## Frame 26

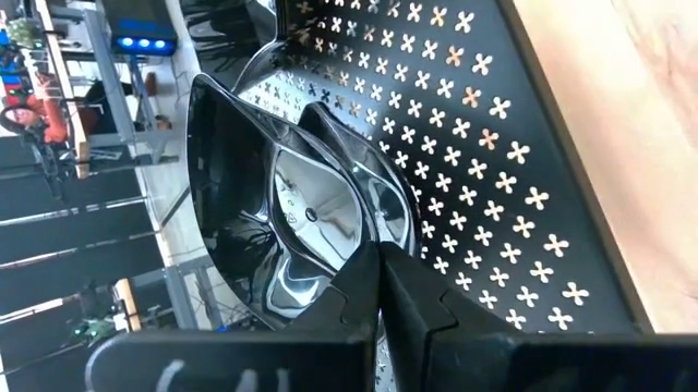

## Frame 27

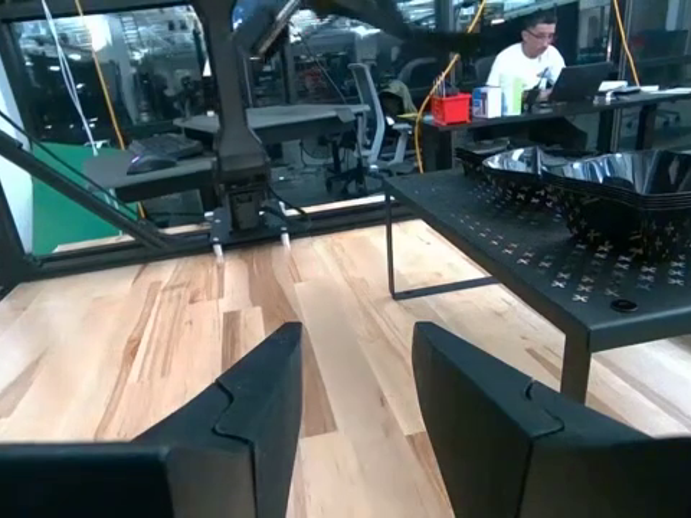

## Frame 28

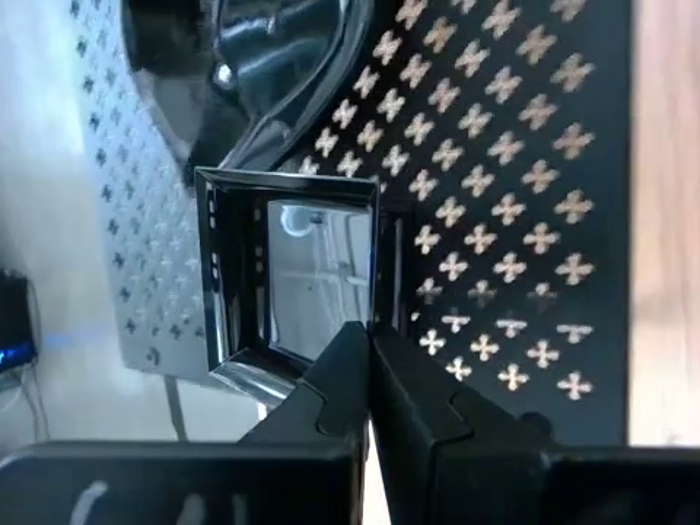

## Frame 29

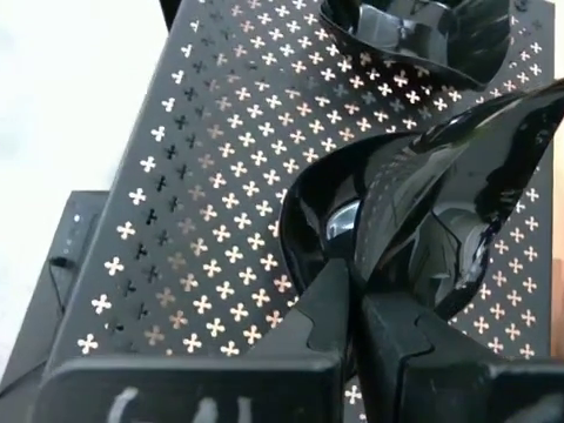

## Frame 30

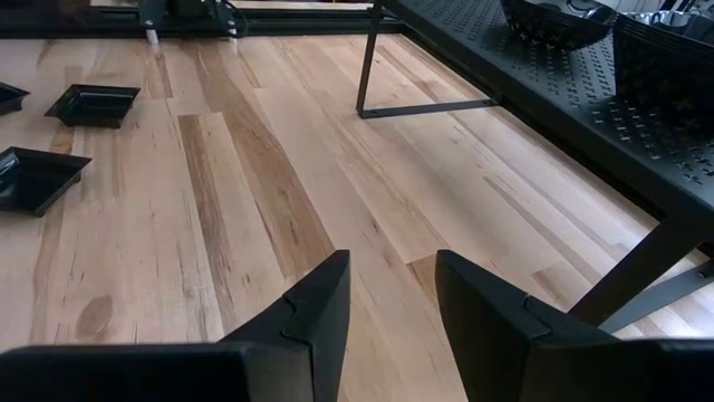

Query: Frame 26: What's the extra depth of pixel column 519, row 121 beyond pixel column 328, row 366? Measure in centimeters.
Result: 7.9 cm
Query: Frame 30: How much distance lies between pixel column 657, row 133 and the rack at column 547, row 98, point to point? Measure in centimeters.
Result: 5.6 cm
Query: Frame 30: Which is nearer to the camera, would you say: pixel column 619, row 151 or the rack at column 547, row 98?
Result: Pixel column 619, row 151
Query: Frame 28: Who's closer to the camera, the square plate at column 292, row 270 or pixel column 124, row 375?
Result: The square plate at column 292, row 270
